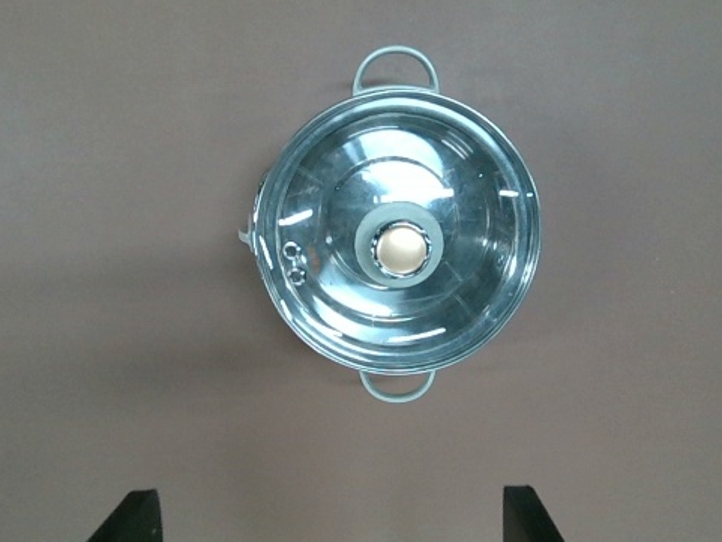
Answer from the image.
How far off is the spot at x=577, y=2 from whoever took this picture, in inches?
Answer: 22.7 in
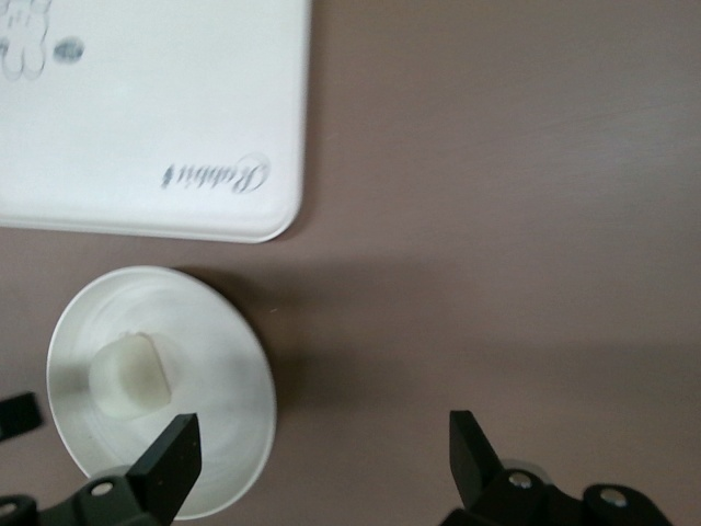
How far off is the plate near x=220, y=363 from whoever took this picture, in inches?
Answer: 12.3 in
